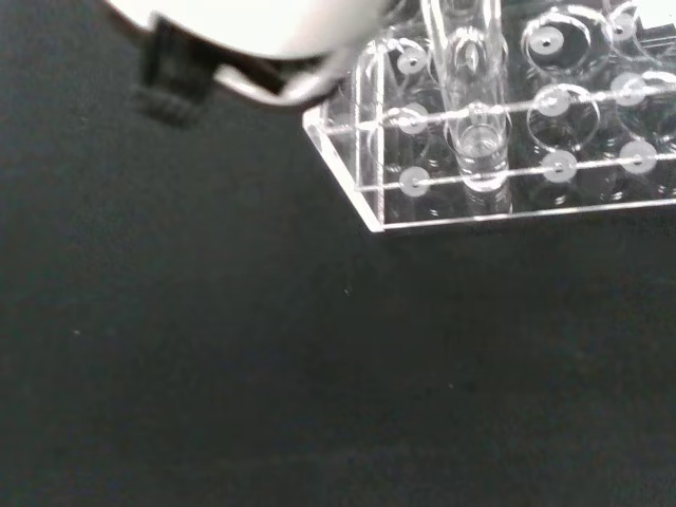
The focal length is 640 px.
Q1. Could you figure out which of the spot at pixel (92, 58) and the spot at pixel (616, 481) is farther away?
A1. spot at pixel (92, 58)

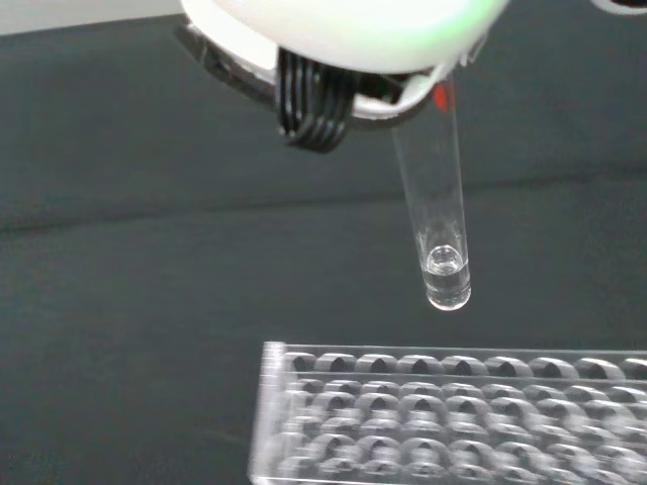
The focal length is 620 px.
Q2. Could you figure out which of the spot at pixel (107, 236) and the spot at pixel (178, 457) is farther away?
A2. spot at pixel (107, 236)

